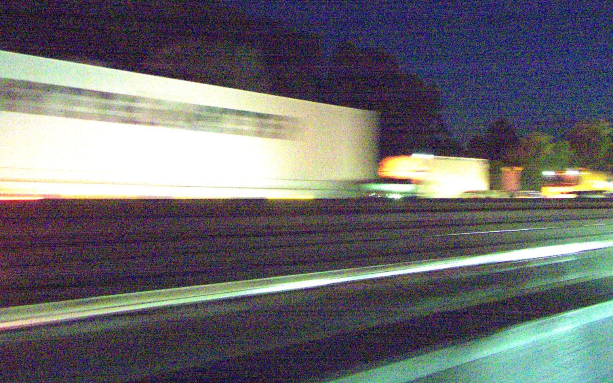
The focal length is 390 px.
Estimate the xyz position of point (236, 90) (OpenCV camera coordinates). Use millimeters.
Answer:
(-2026, -2816, 11345)

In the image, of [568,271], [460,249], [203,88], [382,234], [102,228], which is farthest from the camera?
[203,88]

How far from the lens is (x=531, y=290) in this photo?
5609 millimetres

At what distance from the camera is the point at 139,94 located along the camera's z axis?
33.1 feet

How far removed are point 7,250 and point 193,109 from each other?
324 inches

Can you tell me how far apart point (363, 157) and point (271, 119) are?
3642 millimetres

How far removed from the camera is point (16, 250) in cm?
301

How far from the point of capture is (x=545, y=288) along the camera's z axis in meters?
5.78

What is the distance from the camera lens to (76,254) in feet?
10.5

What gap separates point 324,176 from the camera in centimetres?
1292

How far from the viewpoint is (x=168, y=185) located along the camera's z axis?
10.5 metres

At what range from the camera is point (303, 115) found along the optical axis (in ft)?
40.9

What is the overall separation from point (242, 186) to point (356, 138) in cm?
441

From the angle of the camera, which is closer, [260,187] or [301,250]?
[301,250]

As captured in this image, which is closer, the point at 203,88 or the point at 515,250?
the point at 515,250

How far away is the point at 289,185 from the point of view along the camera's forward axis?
40.1 ft

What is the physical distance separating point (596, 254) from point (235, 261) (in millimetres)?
8069

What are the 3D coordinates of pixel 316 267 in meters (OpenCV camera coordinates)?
(0.11, 0.81, 4.34)

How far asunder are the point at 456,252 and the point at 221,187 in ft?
24.0

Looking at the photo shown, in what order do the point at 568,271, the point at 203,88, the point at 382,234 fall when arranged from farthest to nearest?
the point at 203,88 → the point at 568,271 → the point at 382,234

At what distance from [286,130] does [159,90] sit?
12.5 ft

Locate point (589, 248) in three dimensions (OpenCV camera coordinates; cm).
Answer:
(640, 124, 864)

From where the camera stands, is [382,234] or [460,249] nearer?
[382,234]
